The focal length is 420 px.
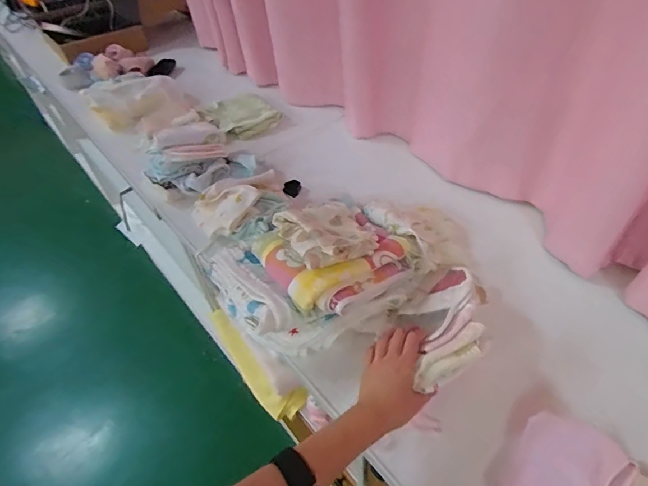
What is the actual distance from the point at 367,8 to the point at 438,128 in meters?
0.298

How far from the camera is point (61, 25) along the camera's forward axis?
1.471 m

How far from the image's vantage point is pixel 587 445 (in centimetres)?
49.3

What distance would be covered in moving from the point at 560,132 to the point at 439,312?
41.3 centimetres

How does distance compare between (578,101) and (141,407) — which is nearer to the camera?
(578,101)

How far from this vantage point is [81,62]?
4.004 feet

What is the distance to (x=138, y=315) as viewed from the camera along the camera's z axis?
78.28 inches

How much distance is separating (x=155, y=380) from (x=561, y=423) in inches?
67.77

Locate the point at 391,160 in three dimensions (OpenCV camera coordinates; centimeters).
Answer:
(17.2, -20.7, 101.5)

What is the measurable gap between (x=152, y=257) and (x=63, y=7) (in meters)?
1.052

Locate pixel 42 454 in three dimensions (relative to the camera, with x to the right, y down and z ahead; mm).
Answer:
(-970, 728, 1640)

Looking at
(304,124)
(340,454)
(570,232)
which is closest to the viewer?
(340,454)

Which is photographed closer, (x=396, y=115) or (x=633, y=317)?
(x=633, y=317)

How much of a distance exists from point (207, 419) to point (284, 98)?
1.313 meters

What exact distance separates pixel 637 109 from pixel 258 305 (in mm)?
640

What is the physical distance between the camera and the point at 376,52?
0.882 m

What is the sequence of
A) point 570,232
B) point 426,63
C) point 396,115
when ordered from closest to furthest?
point 570,232 → point 426,63 → point 396,115

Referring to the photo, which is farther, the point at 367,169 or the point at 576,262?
the point at 367,169

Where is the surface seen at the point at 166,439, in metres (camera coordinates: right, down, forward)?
(-0.601, 0.759, 1.776)

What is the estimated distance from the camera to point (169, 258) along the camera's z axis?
6.644ft

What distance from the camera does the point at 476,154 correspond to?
88.2cm

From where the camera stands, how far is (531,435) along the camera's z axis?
549 millimetres

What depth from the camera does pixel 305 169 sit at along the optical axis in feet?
3.394
